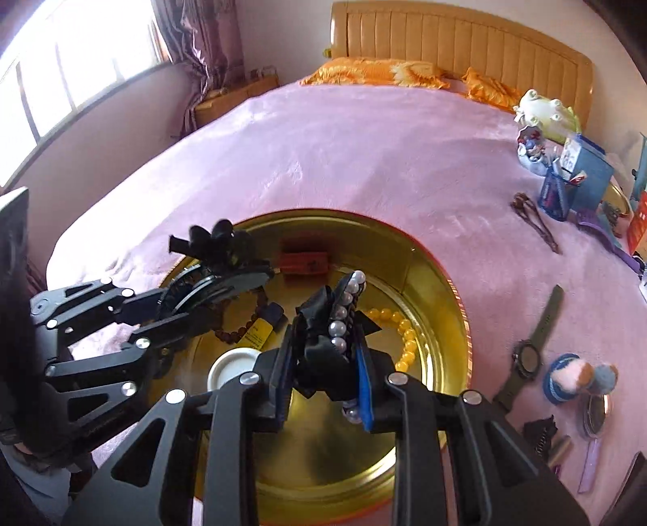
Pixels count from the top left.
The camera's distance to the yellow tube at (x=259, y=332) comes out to 237 millimetres.
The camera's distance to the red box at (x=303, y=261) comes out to 276 millimetres.
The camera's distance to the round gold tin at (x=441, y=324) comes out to 192 millimetres.
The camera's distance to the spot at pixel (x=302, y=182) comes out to 419 millimetres.
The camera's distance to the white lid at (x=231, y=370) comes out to 166 millimetres.
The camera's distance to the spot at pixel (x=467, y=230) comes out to 313 millimetres.
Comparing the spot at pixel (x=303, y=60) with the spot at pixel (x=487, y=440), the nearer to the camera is the spot at pixel (x=487, y=440).
